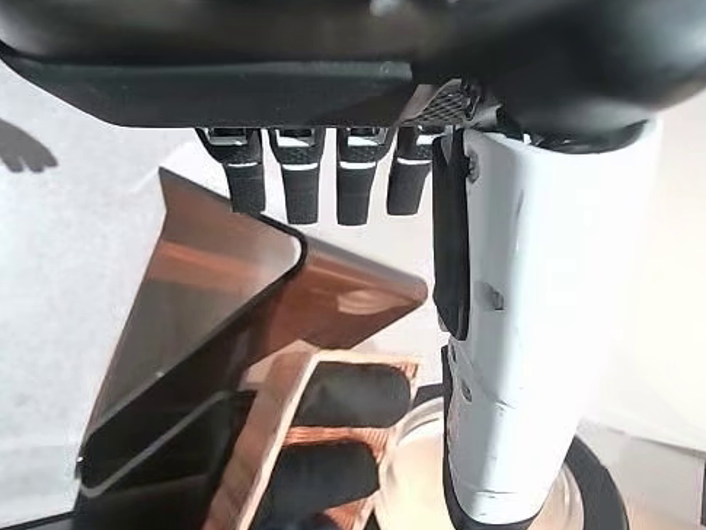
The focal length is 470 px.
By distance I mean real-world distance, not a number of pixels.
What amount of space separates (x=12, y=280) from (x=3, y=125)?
166mm

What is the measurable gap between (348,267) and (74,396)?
375mm

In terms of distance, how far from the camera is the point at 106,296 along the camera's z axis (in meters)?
0.581

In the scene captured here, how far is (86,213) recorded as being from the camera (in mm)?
554

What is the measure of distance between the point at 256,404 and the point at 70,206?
33.1 centimetres

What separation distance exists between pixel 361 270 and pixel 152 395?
0.908 ft

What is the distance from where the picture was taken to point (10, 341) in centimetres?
50.3

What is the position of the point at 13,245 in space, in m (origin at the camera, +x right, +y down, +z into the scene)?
(-0.369, -0.021, 0.497)

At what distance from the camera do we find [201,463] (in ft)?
1.496

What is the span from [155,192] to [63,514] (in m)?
0.404

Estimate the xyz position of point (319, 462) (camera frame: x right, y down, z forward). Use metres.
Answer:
(-0.034, 0.199, 0.480)

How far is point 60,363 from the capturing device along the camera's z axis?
0.545 meters

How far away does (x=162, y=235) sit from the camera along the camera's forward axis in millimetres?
619

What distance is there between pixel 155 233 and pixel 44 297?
15.2 centimetres

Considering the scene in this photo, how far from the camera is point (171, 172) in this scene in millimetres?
620

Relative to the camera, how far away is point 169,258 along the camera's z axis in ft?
1.945

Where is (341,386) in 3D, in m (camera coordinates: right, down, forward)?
(-0.012, 0.115, 0.450)

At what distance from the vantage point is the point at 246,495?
400 millimetres
